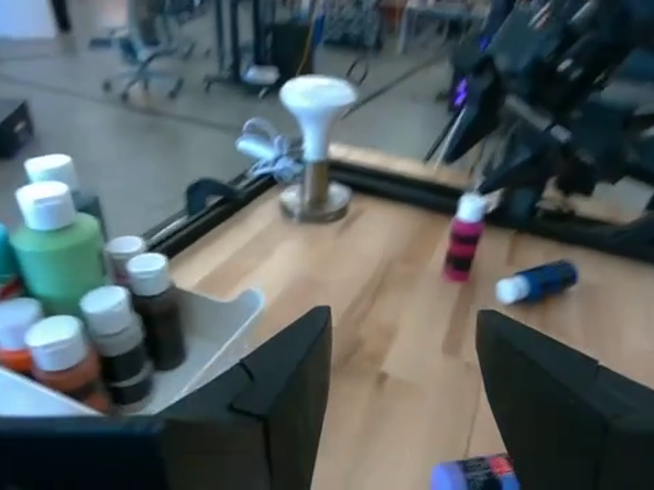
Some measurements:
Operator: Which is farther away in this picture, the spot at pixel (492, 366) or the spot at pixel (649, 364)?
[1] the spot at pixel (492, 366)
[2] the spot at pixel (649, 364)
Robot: 2
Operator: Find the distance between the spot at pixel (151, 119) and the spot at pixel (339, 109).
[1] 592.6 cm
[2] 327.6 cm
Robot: 2
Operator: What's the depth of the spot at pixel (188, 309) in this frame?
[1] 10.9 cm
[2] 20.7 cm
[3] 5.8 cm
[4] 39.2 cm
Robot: 4
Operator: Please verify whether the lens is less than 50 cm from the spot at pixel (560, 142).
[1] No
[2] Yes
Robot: 2
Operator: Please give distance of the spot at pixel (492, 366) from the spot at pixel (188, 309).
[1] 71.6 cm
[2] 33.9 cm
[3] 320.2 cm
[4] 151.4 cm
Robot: 2
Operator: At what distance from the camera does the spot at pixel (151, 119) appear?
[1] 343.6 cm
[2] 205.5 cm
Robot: 1
